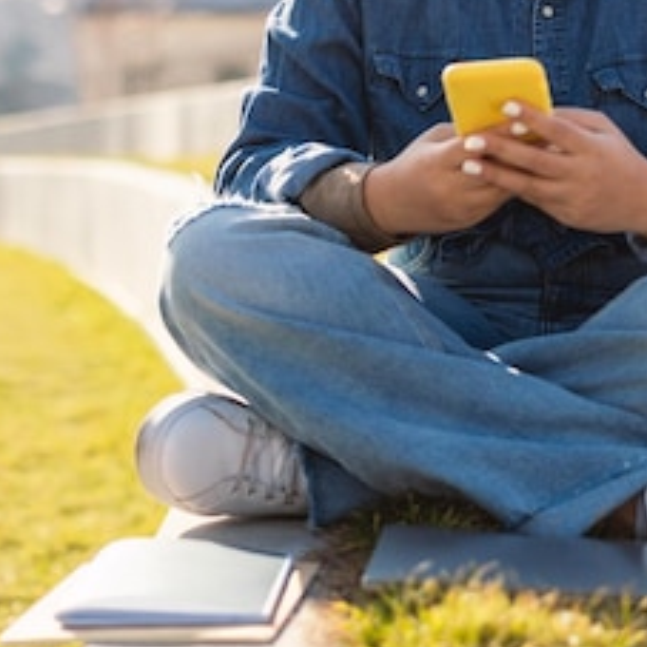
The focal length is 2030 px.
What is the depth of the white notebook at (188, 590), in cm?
235.4
